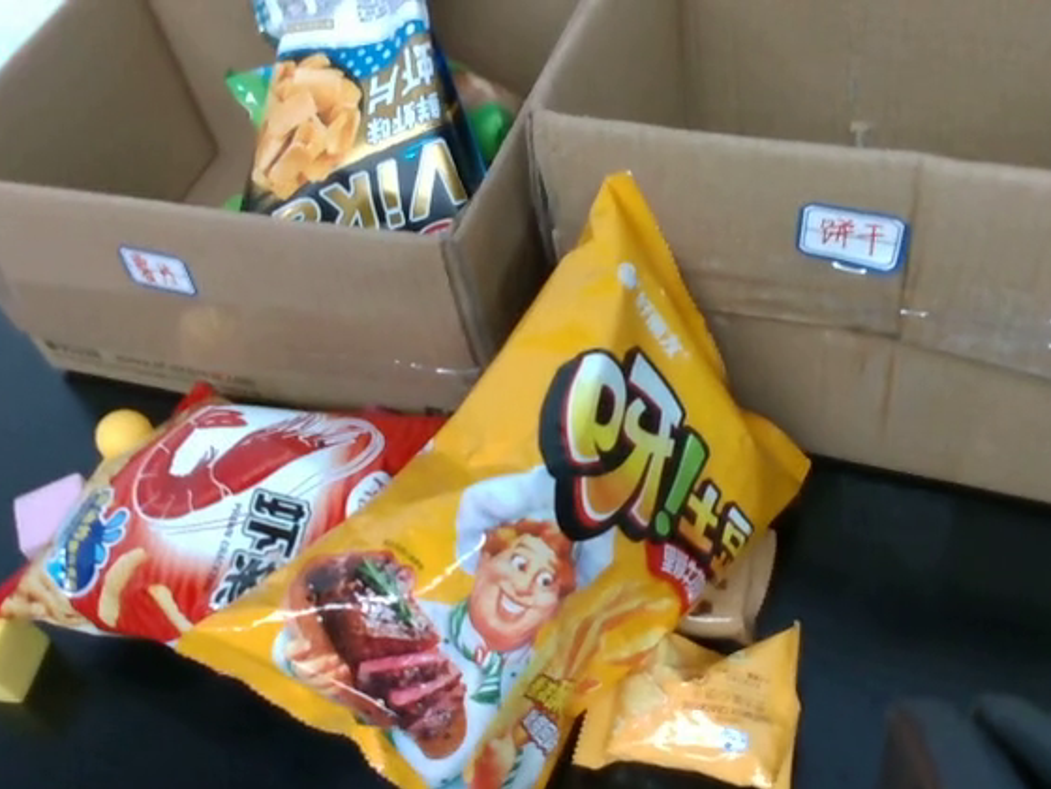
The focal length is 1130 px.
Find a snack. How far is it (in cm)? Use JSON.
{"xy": [361, 123], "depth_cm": 56.3}
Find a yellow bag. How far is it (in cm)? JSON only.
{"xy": [547, 545], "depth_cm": 41.8}
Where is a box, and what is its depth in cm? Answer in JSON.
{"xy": [304, 320], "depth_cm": 54.6}
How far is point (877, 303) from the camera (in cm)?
44.6
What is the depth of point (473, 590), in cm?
40.5
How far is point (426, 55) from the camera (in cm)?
55.7
